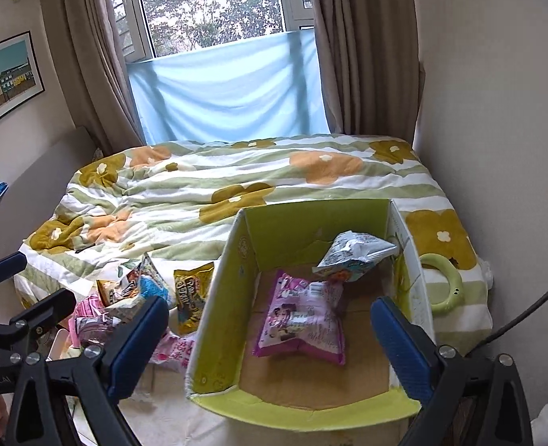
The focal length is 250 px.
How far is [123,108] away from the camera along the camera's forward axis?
1.222m

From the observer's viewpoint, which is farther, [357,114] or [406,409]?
[357,114]

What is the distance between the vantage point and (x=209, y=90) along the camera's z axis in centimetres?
134.2

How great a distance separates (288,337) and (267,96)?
4.624ft

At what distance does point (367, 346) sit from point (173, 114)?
1669mm

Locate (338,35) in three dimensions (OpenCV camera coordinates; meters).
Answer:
(0.323, -0.921, 0.921)

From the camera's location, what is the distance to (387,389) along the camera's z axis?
0.819 feet

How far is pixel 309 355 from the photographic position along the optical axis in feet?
1.031

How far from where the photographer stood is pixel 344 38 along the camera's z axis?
924 mm

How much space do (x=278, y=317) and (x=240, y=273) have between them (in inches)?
3.61

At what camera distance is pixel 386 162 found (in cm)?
97.8

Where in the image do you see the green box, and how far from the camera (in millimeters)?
(399, 401), 192 millimeters

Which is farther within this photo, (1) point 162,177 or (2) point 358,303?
(1) point 162,177

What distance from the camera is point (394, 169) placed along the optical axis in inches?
36.37

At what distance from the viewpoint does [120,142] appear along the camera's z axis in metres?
1.355

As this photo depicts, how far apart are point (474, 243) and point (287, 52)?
134.6 centimetres

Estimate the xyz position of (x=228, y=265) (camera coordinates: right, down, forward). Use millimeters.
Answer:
(-63, 58, 331)

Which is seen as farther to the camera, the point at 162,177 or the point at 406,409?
the point at 162,177
